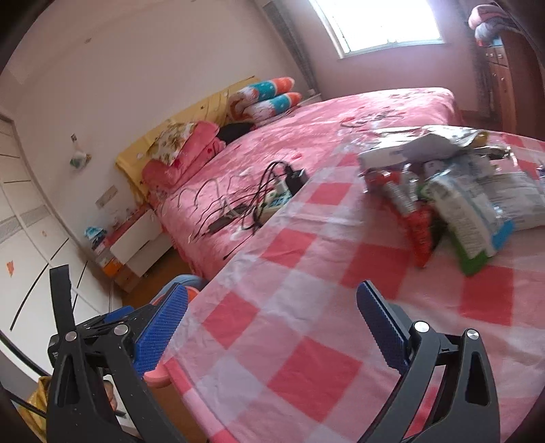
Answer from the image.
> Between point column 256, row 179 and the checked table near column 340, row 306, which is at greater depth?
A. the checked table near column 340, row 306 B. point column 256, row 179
B. point column 256, row 179
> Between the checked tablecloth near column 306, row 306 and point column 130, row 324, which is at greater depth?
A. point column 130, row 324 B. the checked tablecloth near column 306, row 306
B. the checked tablecloth near column 306, row 306
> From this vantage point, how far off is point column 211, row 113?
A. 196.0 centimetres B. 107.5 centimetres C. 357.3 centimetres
A. 196.0 centimetres
